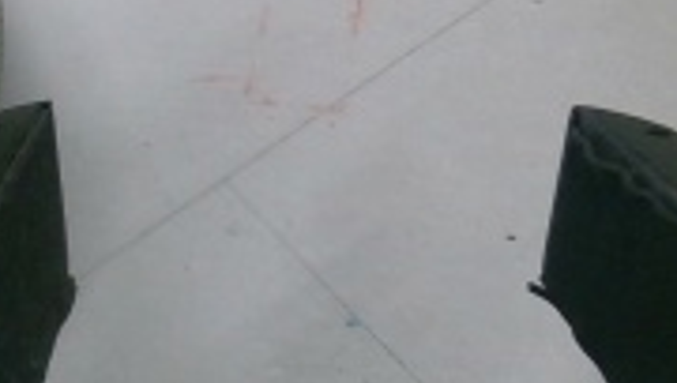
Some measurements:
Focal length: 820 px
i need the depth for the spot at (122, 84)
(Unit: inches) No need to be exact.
The camera is 7 in from the spot at (122, 84).

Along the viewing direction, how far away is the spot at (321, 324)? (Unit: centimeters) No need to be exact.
Looks like 16 cm.

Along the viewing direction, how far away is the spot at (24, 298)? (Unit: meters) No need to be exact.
Roughly 0.09 m from the viewpoint.

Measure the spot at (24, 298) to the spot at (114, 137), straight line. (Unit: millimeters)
They're about 97 mm apart.

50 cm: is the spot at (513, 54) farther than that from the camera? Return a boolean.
False

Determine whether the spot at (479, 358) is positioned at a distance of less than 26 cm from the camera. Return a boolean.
True

